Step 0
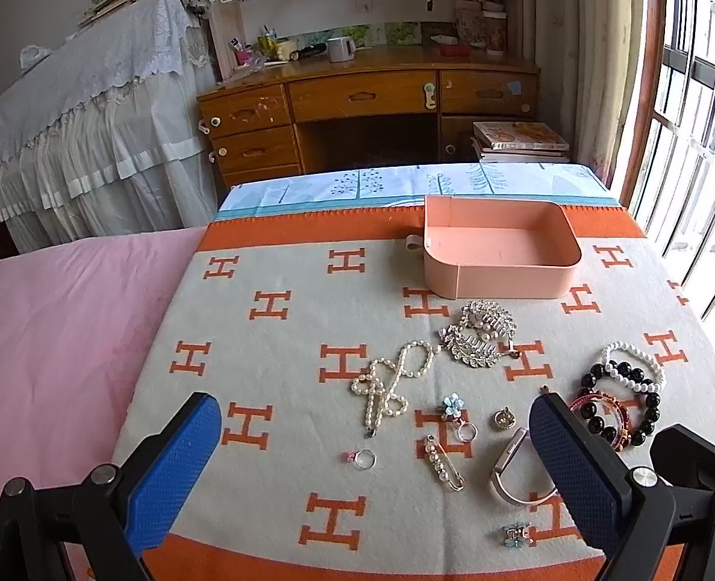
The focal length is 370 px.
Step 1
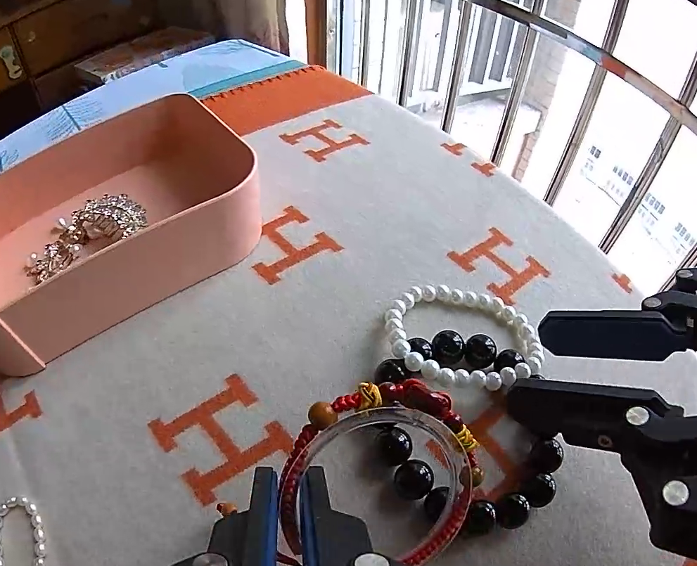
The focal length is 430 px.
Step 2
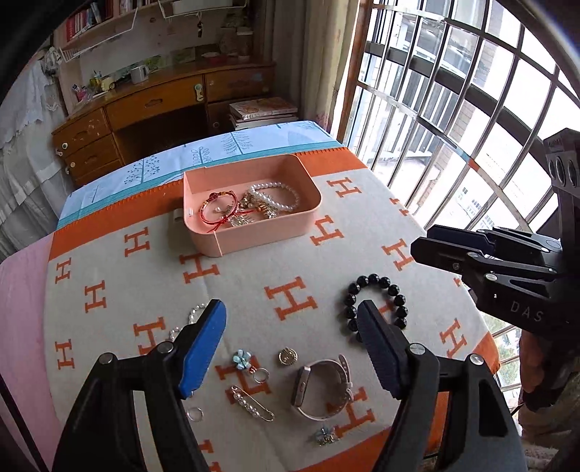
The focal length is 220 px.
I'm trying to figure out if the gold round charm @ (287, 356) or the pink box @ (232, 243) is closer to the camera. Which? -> The gold round charm is closer.
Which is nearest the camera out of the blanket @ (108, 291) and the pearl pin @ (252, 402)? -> The pearl pin is nearer the lens.
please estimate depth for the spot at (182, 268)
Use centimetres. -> It's 26.1 cm away.
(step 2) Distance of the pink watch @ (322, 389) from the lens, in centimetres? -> Maybe 19.6 cm.
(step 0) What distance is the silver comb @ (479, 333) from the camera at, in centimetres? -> Depth: 35.2 cm.
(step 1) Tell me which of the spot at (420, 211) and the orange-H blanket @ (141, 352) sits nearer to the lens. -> Closer: the orange-H blanket @ (141, 352)
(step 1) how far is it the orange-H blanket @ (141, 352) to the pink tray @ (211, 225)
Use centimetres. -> I get 6.8 cm.
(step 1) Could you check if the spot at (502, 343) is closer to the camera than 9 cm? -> No
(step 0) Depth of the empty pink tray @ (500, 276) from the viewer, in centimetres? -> The depth is 35.6 cm.
